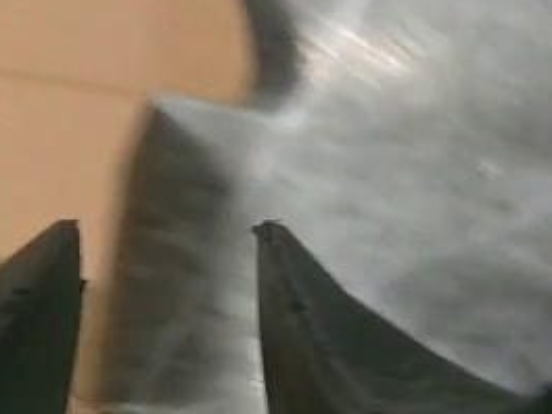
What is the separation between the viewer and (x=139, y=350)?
0.770 ft

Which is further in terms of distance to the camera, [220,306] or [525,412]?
[220,306]

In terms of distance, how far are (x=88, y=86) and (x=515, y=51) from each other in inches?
4.65

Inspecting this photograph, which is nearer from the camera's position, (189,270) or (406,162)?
(406,162)

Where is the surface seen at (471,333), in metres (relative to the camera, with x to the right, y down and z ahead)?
(0.046, 0.029, 0.202)

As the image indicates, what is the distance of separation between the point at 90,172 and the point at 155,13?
0.05m

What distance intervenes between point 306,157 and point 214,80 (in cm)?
3.3

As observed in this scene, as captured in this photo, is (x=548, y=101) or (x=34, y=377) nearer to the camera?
(x=34, y=377)

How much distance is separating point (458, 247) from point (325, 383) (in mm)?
129

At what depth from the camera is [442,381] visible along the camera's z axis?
81mm

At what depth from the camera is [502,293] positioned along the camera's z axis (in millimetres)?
199

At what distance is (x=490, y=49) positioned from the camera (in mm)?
197

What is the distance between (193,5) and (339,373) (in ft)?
0.52

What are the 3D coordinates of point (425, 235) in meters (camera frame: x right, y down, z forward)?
(0.036, 0.006, 0.205)

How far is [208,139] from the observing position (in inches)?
8.83

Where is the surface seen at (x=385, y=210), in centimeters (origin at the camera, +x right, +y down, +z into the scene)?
(2.7, 0.0, 20.8)

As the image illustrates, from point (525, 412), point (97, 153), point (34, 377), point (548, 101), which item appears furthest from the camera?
point (97, 153)

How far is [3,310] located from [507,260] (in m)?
0.13

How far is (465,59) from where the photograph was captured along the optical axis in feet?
0.65

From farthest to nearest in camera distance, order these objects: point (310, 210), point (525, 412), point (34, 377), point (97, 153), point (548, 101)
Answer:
point (97, 153), point (310, 210), point (548, 101), point (34, 377), point (525, 412)

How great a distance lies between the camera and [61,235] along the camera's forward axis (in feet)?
0.44

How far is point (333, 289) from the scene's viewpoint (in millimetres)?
111

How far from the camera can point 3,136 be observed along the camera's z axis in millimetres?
249
